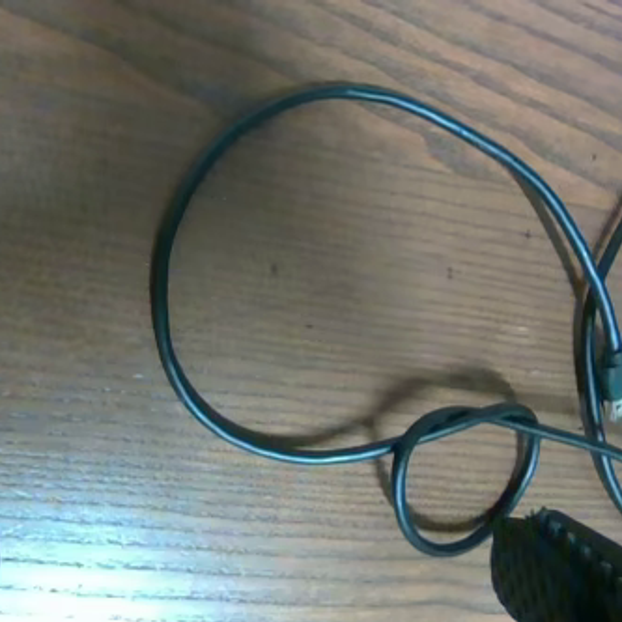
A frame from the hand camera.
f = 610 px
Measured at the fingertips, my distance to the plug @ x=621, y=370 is 19.6cm.
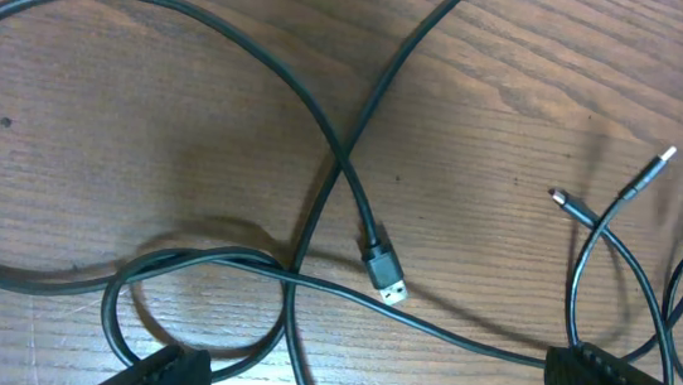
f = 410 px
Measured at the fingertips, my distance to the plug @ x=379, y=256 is 9.4cm.
